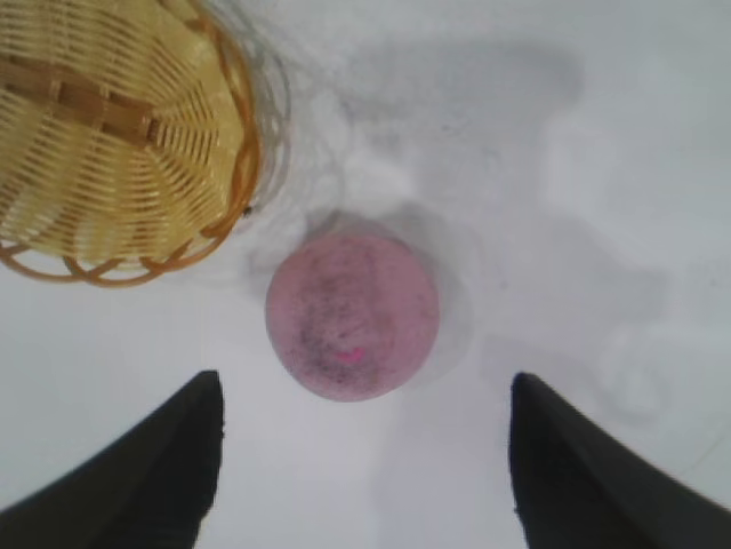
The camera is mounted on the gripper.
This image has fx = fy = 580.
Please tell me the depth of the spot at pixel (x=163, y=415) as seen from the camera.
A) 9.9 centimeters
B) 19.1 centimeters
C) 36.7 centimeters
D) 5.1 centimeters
A
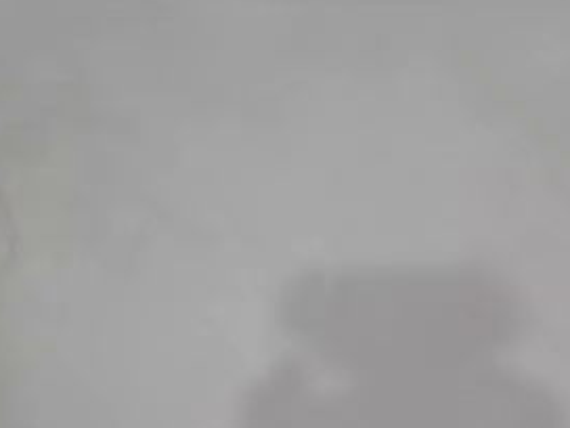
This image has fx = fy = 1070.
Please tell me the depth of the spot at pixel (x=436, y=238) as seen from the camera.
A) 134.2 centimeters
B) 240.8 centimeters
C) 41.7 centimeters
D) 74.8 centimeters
C
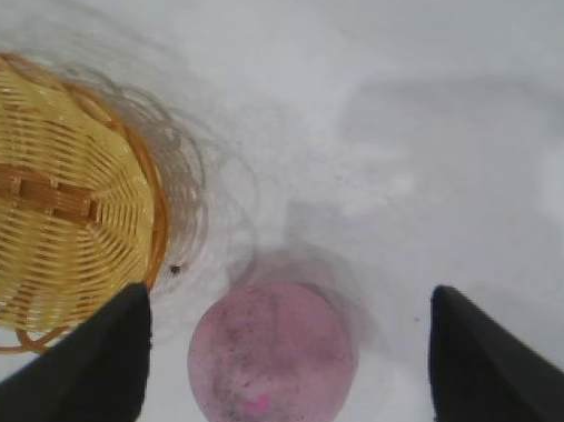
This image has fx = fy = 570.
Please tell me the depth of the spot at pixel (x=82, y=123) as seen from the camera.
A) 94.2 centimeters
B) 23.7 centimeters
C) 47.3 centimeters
B
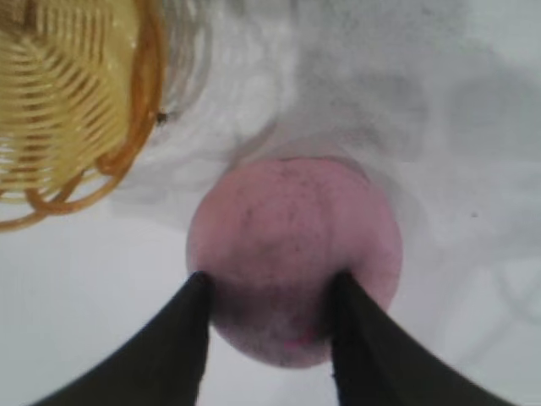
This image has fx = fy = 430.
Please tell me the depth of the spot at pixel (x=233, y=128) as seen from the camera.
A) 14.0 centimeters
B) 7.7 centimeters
A
